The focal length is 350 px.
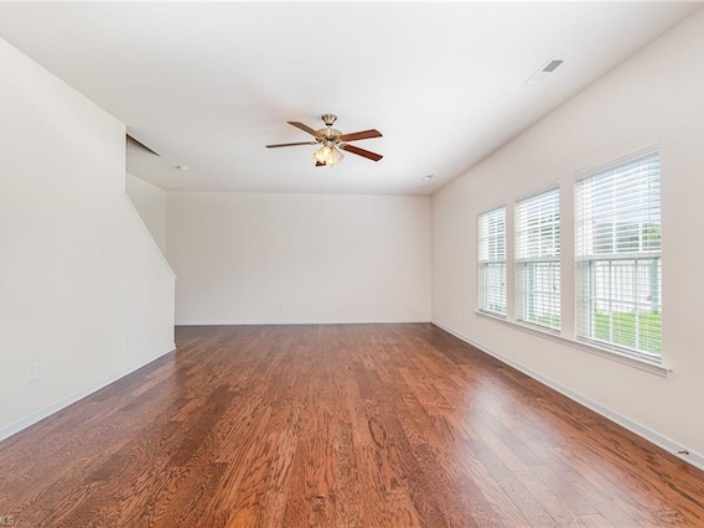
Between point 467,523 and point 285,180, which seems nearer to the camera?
point 467,523

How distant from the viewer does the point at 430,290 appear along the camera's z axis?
7.19 m

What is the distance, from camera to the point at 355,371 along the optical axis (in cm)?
374

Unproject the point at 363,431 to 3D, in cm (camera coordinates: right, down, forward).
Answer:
(8, 112, 233)

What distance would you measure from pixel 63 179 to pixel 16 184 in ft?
1.45

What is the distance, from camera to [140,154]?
4643 mm

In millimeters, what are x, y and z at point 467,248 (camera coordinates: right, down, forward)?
(1804, -241, 5377)

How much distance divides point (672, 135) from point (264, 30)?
2.55 metres

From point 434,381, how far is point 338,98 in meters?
2.76

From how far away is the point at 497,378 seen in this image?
3467 millimetres

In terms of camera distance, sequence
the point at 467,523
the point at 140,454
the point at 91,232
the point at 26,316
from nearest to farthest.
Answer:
the point at 467,523 < the point at 140,454 < the point at 26,316 < the point at 91,232

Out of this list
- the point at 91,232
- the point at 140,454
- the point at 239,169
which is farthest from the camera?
the point at 239,169

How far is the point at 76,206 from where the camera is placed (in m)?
2.92

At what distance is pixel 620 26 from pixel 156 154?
4829 mm

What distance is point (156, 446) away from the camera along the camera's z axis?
217 cm

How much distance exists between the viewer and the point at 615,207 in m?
2.53

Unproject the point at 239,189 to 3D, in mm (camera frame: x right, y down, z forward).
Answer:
(-2097, -1407, 6576)

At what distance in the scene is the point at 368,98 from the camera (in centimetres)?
301

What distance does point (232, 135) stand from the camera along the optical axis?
3.88 m

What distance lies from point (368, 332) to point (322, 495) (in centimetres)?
434

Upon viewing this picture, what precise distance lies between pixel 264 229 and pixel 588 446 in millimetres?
6068

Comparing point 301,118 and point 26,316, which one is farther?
point 301,118

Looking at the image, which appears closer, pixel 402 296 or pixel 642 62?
pixel 642 62
